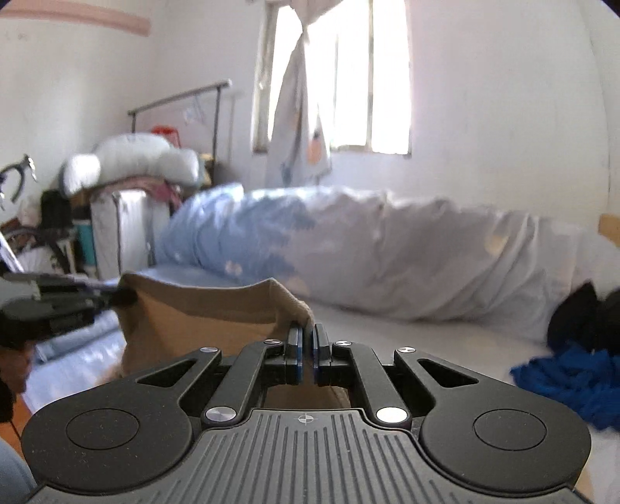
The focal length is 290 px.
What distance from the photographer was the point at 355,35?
1226mm

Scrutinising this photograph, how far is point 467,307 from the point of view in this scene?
674 mm

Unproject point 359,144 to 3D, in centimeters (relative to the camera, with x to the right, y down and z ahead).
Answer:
(27.4, -59.0, 139.6)

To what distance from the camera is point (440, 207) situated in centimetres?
73.2

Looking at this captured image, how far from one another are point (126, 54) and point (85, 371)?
2.353 metres

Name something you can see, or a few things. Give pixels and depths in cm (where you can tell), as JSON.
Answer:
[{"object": "blue garment", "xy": [574, 380]}, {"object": "clothes rail", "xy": [182, 97], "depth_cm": 153.4}, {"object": "tan garment", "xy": [202, 318]}, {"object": "window", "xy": [364, 78]}, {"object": "bed", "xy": [426, 341], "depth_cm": 62.8}]

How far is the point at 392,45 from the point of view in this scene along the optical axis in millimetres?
1157

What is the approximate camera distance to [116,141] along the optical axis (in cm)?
113.2

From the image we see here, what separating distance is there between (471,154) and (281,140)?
916mm

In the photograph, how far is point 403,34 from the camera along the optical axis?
1.102 m

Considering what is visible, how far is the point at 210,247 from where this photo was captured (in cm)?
93.2

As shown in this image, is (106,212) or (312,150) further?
(312,150)

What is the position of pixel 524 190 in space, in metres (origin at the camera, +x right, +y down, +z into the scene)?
(0.969, -0.309, 1.001)

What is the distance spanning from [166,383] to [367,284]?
2.254 feet

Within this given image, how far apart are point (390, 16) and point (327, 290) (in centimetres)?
147.7

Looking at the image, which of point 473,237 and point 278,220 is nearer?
point 473,237

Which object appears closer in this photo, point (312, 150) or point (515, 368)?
point (515, 368)

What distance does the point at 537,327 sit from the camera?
57.2cm
